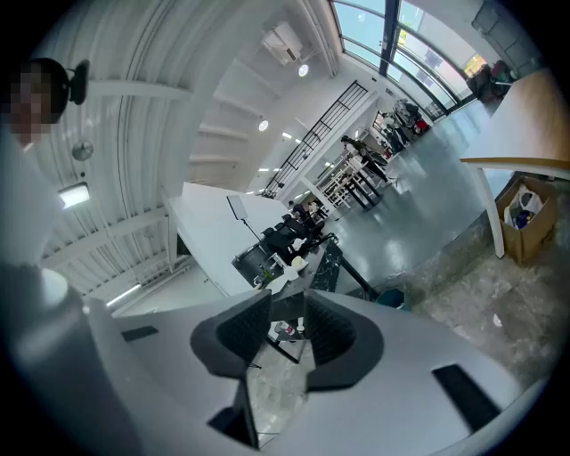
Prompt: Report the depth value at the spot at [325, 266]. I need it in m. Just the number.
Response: 0.70

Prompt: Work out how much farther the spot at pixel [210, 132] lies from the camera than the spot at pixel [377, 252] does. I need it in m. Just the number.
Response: 3.17

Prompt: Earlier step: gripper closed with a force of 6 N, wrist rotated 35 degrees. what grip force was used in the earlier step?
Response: The gripper closed with a force of 6 N.

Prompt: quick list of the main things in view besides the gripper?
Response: wooden-top table, cardboard box, windows, railing, ceiling lights, desk area

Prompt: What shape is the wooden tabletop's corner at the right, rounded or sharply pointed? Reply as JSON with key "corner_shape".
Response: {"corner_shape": "rounded"}

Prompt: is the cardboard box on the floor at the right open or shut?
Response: open, with stuff inside

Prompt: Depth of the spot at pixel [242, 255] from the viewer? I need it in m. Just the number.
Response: 2.10

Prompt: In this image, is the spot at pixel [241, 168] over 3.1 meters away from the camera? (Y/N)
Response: Y

